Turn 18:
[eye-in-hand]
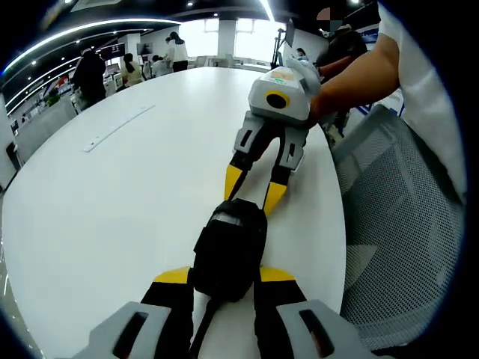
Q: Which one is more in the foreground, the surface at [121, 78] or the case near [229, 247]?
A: The closer one is the case near [229, 247].
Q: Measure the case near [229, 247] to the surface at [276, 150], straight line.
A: Roughly 10.6 inches in a straight line.
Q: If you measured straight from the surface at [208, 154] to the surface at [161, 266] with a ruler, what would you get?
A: Roughly 8.0 inches in a straight line.
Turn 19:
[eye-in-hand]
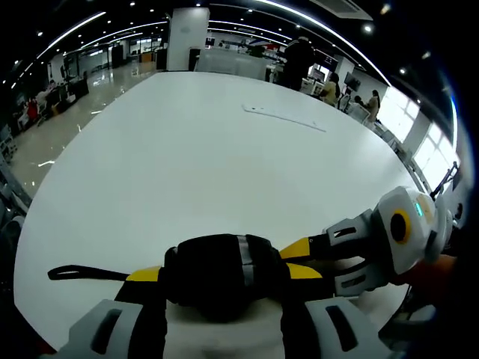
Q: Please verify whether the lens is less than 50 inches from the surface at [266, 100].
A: Yes.
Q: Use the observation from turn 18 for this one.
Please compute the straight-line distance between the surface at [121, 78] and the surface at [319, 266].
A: Around 153.0 inches, point to point.
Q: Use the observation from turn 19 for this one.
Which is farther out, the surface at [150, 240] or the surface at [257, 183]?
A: The farther one is the surface at [257, 183].
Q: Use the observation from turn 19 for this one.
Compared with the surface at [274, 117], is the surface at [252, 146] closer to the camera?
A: Yes.
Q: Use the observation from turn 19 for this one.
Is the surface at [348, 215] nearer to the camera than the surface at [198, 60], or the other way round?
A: The nearer one is the surface at [348, 215].
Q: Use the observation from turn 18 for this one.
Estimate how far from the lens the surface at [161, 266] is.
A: The surface at [161, 266] sits about 6.0 inches away.
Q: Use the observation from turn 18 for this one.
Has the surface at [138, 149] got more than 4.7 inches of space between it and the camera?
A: Yes.
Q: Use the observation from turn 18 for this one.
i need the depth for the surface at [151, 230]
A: About 7.0 inches from the camera.
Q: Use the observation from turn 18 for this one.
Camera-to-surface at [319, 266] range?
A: Depth: 6.4 inches.
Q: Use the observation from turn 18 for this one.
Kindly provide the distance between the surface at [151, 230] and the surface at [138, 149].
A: Somewhere around 7.8 inches.
